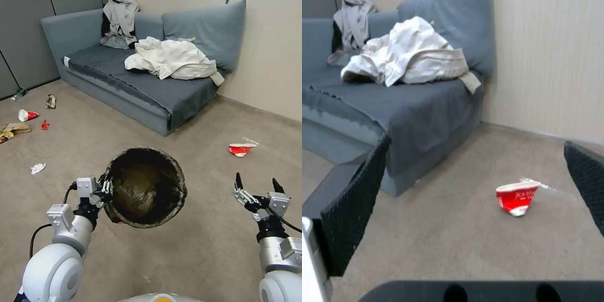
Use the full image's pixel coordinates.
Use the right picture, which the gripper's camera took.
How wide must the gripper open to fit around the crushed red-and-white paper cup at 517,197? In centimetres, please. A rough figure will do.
11 centimetres
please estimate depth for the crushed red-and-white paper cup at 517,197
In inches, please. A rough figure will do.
28 inches from the camera.
